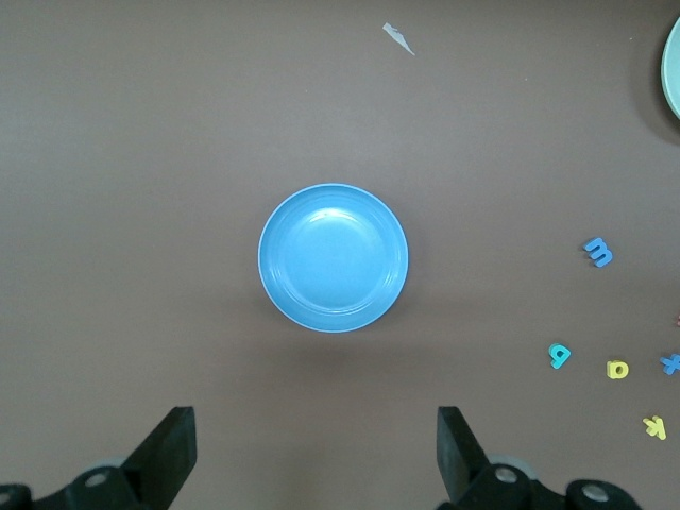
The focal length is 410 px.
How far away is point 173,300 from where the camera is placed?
1.905ft

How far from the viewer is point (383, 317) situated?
1.882ft

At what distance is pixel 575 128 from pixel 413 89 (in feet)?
0.71

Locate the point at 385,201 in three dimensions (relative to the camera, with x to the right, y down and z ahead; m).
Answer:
(0.056, -0.078, 0.555)

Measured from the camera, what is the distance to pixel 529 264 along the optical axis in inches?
21.98

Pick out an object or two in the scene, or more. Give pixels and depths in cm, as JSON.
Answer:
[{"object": "blue plate", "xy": [333, 258], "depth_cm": 56.2}]

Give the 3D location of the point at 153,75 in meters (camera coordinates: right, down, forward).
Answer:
(-0.253, -0.245, 0.545)

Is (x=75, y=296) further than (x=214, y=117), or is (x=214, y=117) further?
(x=75, y=296)

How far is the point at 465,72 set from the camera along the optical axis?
532mm

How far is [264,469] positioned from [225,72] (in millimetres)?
563

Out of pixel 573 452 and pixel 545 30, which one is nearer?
pixel 545 30

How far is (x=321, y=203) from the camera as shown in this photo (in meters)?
0.55

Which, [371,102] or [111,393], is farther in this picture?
[111,393]

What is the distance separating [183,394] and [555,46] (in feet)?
2.28

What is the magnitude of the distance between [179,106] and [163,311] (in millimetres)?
284

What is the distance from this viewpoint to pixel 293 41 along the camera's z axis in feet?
1.75

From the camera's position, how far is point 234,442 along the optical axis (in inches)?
23.75

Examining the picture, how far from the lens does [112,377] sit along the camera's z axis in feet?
1.96
